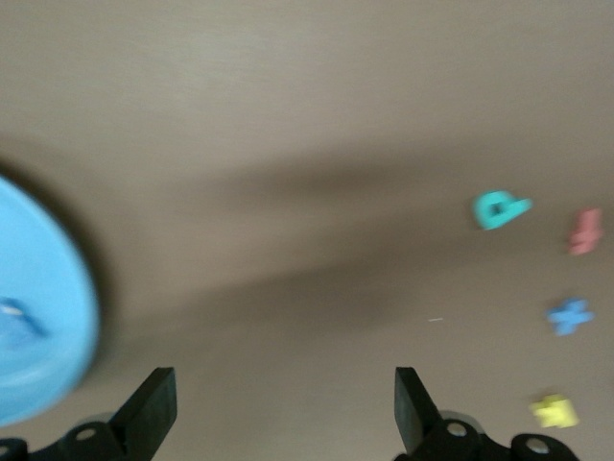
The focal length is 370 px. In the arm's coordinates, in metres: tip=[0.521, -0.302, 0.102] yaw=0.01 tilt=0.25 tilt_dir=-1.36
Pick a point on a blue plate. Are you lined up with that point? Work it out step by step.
Blue plate: pixel (48, 293)
Going straight down, the gripper lands at: (287, 270)
Error right in the picture ≈ -0.166 m
Error up in the picture ≈ -0.005 m
Picture right, in the arm's axes = (cos(yaw), sin(yaw)) = (cos(0.01), sin(0.01)) = (1.000, 0.010)
Picture up, in the arm's axes = (-sin(yaw), cos(yaw)) = (-0.010, 1.000)
Move = error right * picture right + error up * picture up = -0.166 * (1.000, 0.010) + (-0.005) * (-0.010, 1.000) = (-0.166, -0.007) m
Target = tip + move = (0.521, -0.302) + (-0.166, -0.007) = (0.355, -0.309) m
Length of the move = sqrt((-0.166)^2 + (-0.007)^2) = 0.166 m
Lined up (within 0.02 m)? 0.166 >= 0.02, so no
